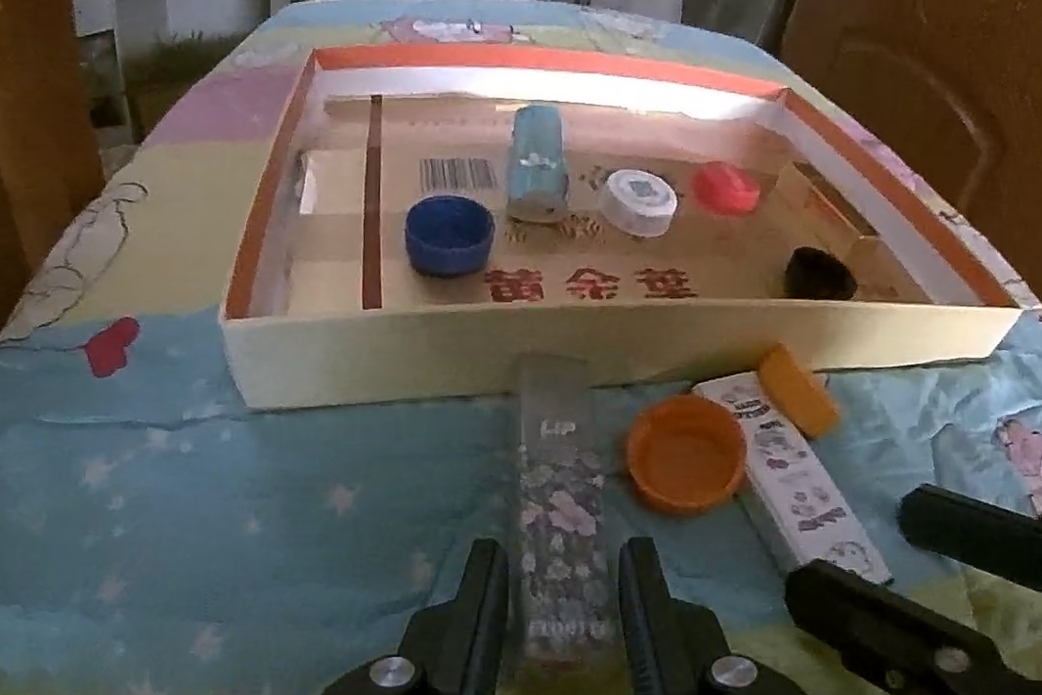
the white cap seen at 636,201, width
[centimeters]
Best guess: 2.9 cm.
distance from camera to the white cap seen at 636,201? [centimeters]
Around 22.1 cm.
